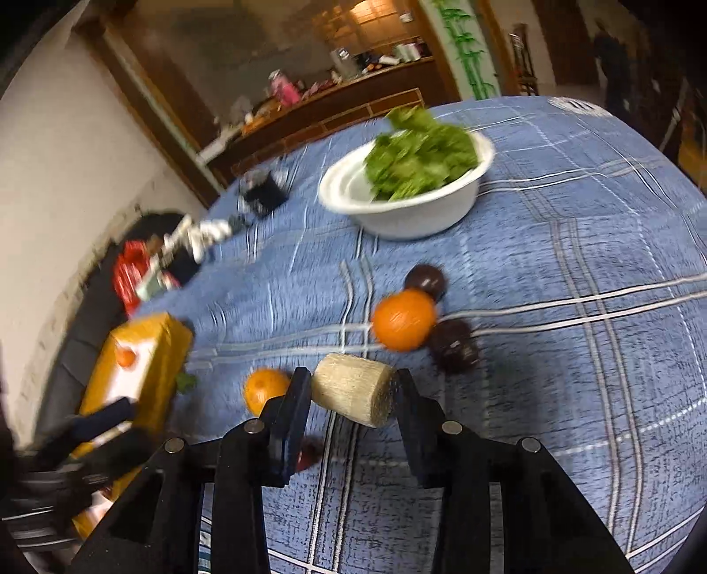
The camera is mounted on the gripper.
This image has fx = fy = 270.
Between the spot at pixel (545,307) and the spot at pixel (509,419), the one more in the foreground is the spot at pixel (509,419).
Between the spot at pixel (248,254) and the spot at pixel (531,372), the object deeper in the scene is the spot at pixel (248,254).
In terms of distance to the camera, between the spot at pixel (516,197) and the spot at pixel (580,320) the larger belongs to the spot at pixel (516,197).
The scene depth at the spot at pixel (502,247) is sixteen centimetres.
Measured in 3D, the distance from the spot at pixel (580,320) to the spot at pixel (248,254) is thirty-three centimetres.
